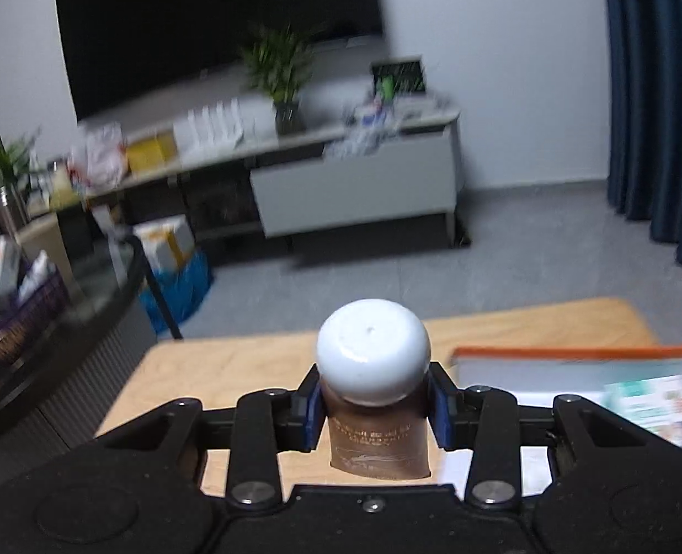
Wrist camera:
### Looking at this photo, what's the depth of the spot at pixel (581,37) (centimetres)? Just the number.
118.9

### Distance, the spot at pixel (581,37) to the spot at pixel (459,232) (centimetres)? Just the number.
94.7

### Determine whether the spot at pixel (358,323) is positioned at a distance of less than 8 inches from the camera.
Yes

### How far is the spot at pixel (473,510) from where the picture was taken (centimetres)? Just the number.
5.2

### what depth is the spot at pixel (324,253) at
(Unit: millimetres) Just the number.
1507

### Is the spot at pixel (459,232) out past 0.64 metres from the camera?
Yes

